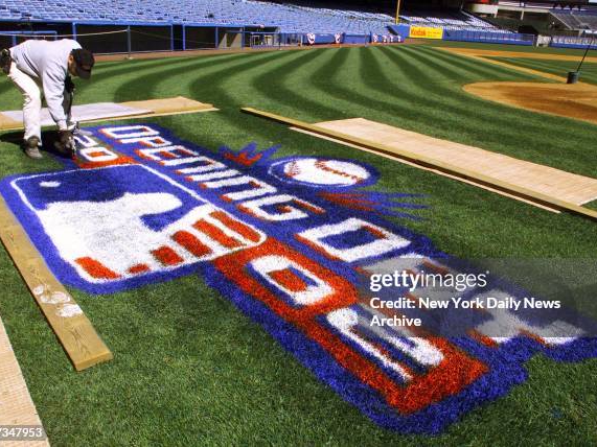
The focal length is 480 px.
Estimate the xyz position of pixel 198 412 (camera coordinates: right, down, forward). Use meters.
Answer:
(-0.56, 1.05, 2.68)

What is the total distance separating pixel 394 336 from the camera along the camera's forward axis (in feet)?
11.1

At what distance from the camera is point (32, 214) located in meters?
5.05

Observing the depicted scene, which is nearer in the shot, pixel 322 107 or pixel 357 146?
pixel 357 146

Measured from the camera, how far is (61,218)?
5.00 meters

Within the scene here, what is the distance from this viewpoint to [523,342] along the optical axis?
336cm

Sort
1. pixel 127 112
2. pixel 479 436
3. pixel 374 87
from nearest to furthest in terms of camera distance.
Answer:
pixel 479 436, pixel 127 112, pixel 374 87

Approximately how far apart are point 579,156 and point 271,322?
23.6 ft

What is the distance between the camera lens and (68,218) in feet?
16.4

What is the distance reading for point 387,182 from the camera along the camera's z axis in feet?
21.1

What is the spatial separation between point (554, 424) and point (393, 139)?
21.2ft

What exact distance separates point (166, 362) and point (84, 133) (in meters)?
6.33

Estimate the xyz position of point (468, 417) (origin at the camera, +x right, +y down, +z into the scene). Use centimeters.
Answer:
(96, 110, 271)

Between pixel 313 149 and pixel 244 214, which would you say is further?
pixel 313 149

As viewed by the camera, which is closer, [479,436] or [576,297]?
[479,436]

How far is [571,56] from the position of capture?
3952 cm

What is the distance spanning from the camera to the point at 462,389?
2905 millimetres

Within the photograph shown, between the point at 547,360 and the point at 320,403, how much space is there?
159 cm

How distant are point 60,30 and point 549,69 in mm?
24480

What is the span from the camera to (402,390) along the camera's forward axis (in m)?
2.89

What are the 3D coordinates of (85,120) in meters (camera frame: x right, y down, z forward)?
(-3.93, -1.90, 8.85)

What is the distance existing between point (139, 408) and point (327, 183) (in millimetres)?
4191

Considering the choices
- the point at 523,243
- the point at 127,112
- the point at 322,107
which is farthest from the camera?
the point at 322,107
